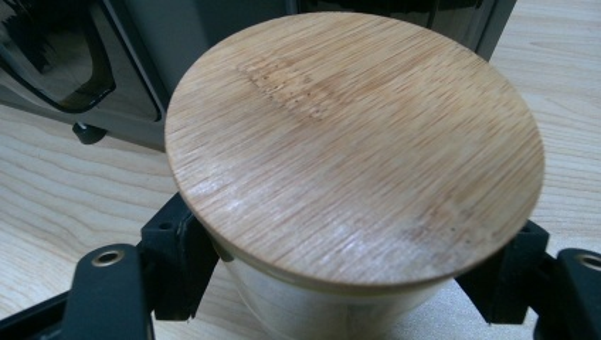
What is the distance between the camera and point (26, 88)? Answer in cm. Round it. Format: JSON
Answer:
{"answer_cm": 11}
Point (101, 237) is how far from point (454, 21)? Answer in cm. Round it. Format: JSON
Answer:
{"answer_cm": 18}
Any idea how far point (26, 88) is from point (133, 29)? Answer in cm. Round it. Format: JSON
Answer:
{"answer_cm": 5}
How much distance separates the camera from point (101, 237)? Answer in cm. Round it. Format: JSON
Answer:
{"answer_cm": 16}
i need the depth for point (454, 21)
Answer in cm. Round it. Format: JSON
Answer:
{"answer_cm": 8}
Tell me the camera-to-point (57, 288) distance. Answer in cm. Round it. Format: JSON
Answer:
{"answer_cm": 14}
